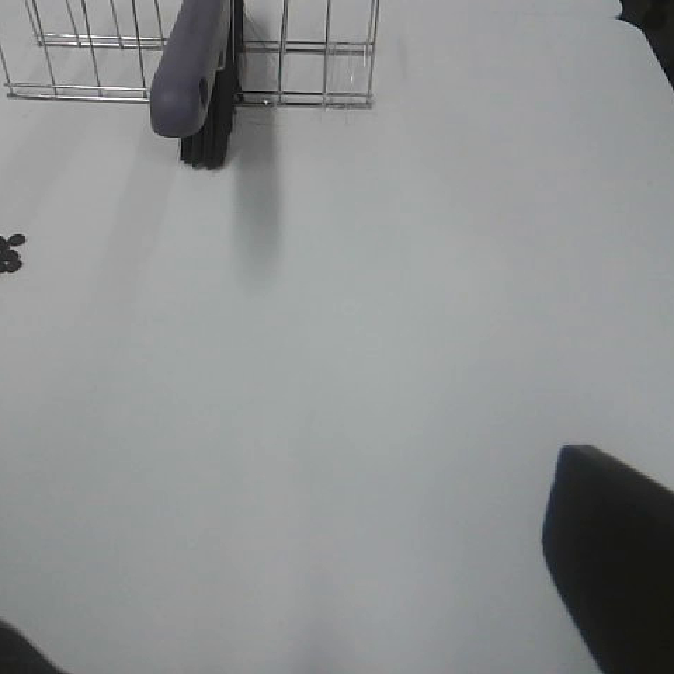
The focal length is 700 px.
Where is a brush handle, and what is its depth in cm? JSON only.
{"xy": [198, 41], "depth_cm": 37.9}
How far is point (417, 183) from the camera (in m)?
0.518
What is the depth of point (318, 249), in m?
0.476
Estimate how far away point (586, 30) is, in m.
0.650
